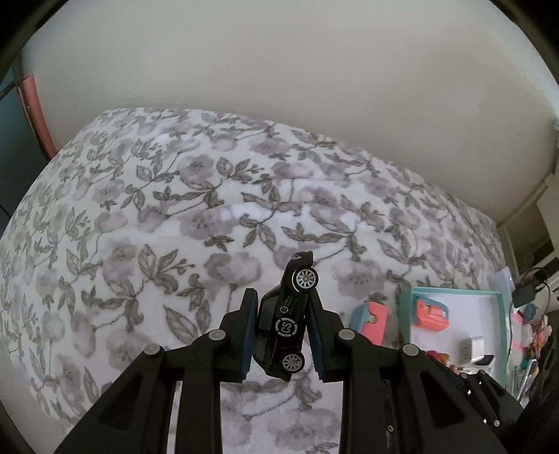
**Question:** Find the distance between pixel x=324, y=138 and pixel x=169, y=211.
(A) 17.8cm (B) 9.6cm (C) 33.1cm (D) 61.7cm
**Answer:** C

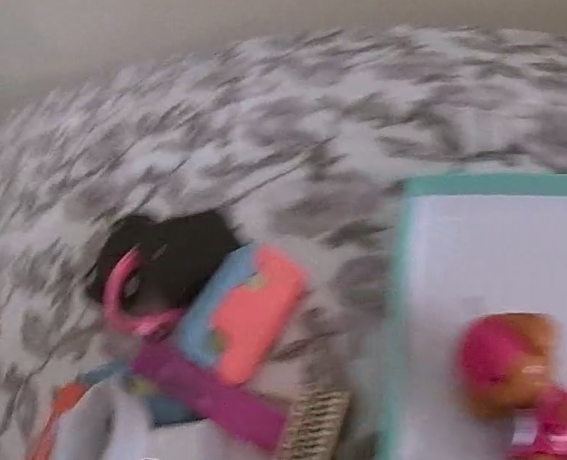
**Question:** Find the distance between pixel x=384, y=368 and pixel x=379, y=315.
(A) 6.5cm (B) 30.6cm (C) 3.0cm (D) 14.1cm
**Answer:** C

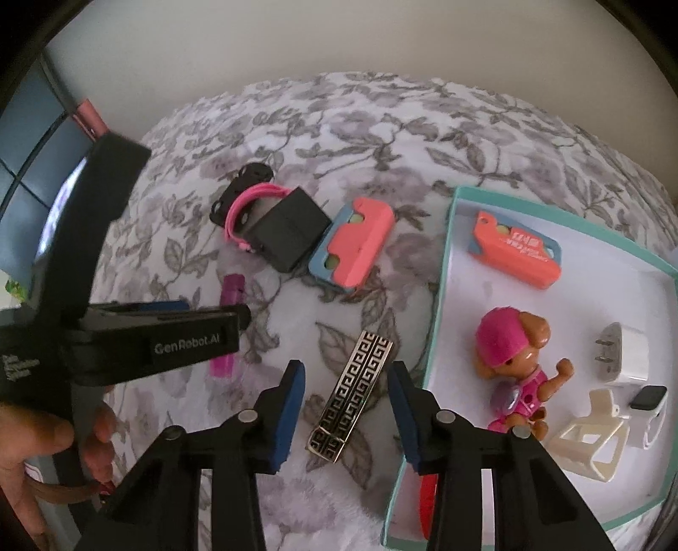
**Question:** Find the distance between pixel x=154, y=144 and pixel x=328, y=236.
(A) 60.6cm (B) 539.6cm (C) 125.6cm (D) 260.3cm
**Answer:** A

